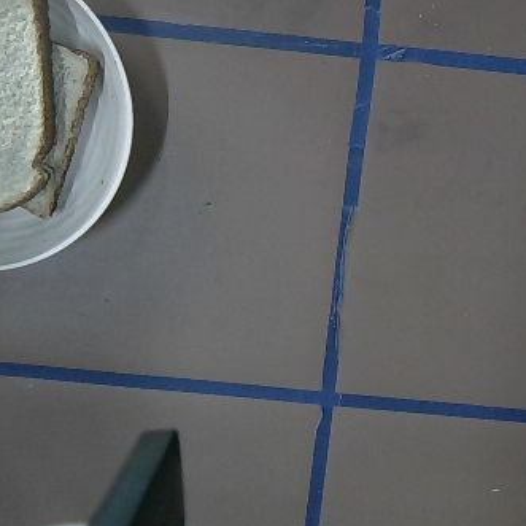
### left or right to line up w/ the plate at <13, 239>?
Confirmed: left.

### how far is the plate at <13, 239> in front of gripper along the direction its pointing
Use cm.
The plate at <13, 239> is 31.1 centimeters ahead.

